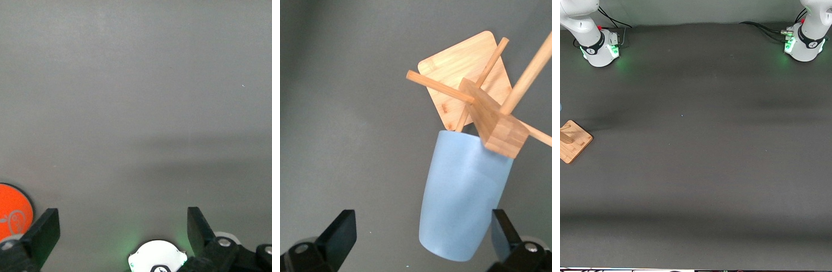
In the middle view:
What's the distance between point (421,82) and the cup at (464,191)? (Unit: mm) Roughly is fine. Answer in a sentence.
In the real scene, point (421,82) and the cup at (464,191) are separated by 122 mm, point to point.

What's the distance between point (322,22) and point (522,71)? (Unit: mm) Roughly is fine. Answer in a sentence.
In the real scene, point (322,22) and point (522,71) are separated by 413 mm, point to point.

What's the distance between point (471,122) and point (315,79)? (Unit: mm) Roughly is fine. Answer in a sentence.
In the real scene, point (471,122) and point (315,79) are separated by 349 mm, point to point.

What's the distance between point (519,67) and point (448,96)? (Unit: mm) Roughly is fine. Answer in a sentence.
In the real scene, point (519,67) and point (448,96) are separated by 156 mm, point to point.

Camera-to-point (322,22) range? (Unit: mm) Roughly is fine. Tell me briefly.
The distance between the lens and point (322,22) is 472 mm.

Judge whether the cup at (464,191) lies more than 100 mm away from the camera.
yes

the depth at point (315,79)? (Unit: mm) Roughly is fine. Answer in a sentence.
The distance from the camera to point (315,79) comes out to 513 mm.

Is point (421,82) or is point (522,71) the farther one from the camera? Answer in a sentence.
Of point (421,82) and point (522,71), the more distant from the viewpoint is point (522,71).

